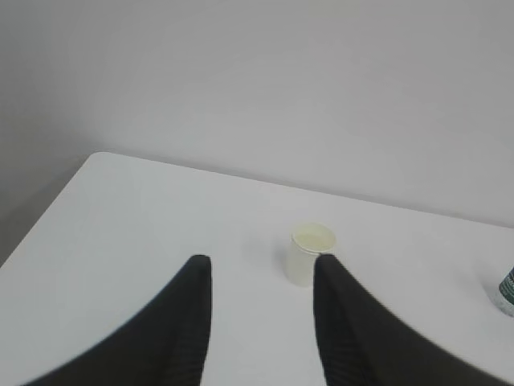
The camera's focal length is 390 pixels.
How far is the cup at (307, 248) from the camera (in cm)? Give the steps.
Actual span ≈ 10.1 cm
Endpoints: (289, 279), (322, 225)
Span in pixels = √((322 − 289)² + (279 − 225)²) = 63 px
Distance = focal length × actual span ÷ span in pixels = 390 × 10.1 ÷ 63 = 62.5 cm
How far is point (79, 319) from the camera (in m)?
0.510
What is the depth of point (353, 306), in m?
0.087
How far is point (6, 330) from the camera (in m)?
0.481
